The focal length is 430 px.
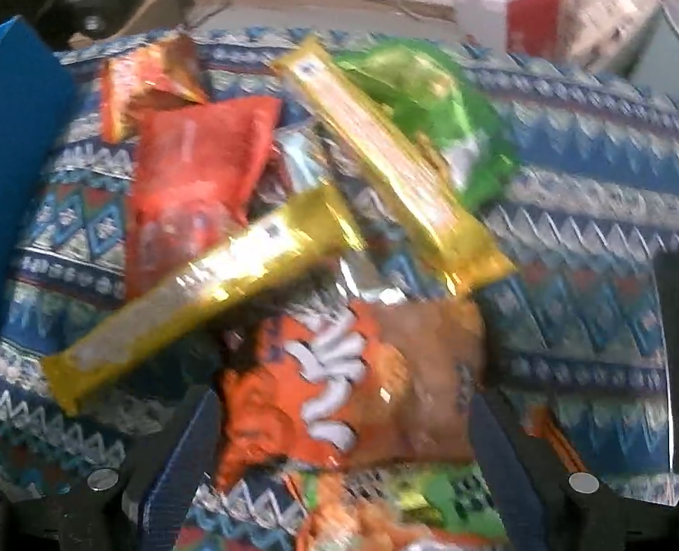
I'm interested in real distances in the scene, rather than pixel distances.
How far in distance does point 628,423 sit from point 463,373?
14.1 centimetres

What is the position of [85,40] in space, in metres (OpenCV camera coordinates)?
(-0.591, -0.550, 0.771)

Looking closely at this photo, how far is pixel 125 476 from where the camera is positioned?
0.073 meters

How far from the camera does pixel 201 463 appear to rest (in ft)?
0.299

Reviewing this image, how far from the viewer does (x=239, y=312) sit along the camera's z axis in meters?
0.258

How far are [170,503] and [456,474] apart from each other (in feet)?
0.469

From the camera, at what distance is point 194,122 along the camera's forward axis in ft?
0.935

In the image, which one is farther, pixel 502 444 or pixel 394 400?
pixel 394 400

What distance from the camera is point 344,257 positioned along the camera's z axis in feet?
0.855

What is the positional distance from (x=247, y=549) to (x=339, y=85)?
0.297m

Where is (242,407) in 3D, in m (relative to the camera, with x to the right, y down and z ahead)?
(-0.048, 0.066, 0.205)

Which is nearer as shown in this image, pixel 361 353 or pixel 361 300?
pixel 361 353

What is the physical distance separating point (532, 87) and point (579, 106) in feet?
0.128

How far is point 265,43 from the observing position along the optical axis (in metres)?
0.318

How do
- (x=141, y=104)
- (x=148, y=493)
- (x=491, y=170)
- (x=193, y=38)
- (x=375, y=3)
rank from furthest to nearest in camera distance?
(x=375, y=3) > (x=193, y=38) > (x=141, y=104) > (x=491, y=170) > (x=148, y=493)

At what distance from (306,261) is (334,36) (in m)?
0.201

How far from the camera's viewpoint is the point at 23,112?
0.287 metres

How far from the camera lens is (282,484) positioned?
23.1 centimetres

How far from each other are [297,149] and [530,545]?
271mm

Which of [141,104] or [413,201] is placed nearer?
[413,201]

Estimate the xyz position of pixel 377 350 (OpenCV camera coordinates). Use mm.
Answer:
(19, 37, 212)

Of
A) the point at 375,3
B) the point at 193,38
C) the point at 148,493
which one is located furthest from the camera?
the point at 375,3

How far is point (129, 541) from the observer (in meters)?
0.059
